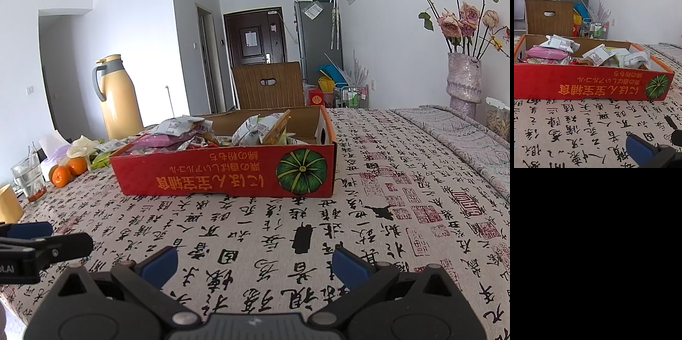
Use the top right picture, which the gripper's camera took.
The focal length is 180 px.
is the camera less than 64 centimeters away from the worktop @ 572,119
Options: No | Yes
Yes
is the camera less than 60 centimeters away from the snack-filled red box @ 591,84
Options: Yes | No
Yes
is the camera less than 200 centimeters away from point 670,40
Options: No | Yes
Yes
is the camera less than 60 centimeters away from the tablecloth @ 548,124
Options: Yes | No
Yes
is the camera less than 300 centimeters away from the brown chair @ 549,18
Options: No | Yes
Yes
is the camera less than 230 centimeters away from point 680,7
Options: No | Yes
Yes
